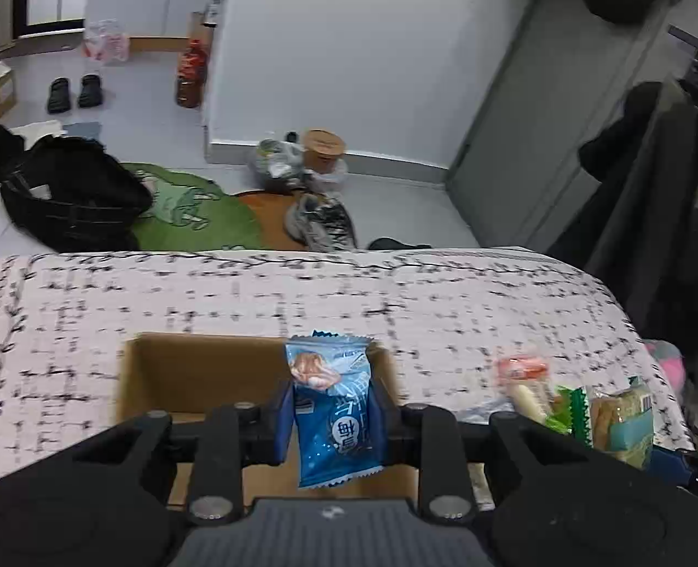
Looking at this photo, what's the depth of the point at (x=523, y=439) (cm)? 8.5 cm
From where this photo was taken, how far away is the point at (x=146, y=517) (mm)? 51 mm
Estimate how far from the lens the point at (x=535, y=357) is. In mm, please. 368 mm
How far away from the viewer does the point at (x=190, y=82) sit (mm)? 1360 mm
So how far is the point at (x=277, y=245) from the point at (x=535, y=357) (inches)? 31.6 in
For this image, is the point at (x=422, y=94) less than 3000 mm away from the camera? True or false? True
